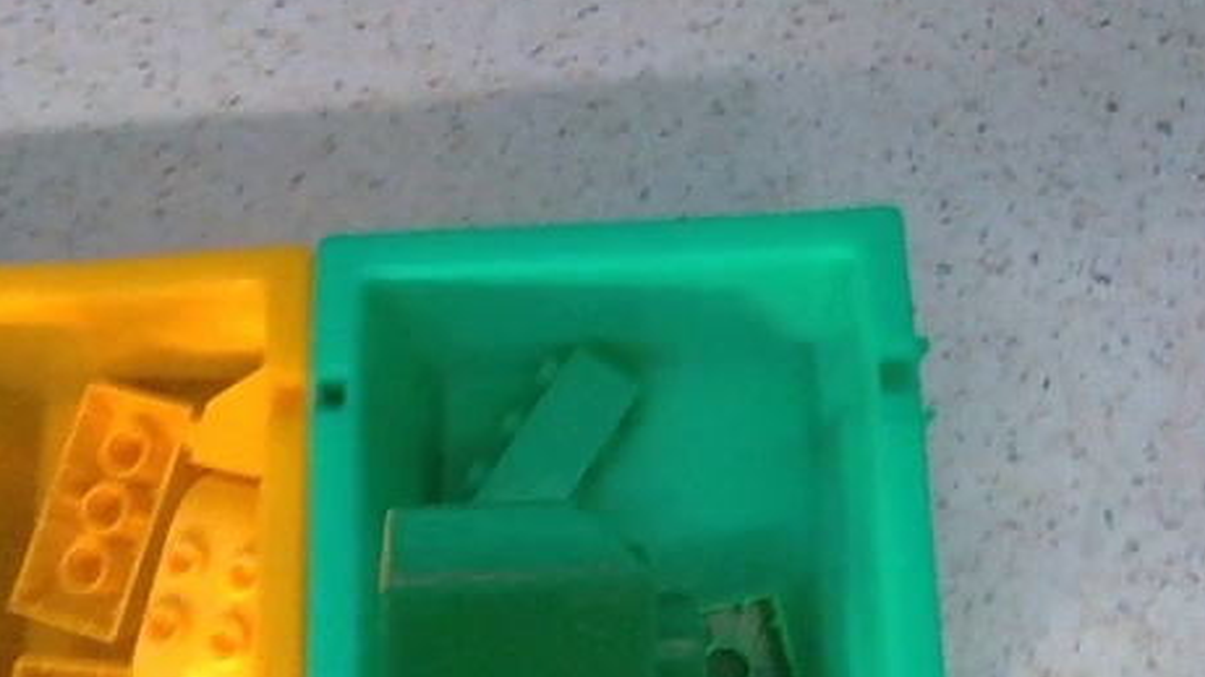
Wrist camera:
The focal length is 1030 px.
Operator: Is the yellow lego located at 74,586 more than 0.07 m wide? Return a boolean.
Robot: False
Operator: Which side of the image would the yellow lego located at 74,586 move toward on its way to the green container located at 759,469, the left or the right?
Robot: right
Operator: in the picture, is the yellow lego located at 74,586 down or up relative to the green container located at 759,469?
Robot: down
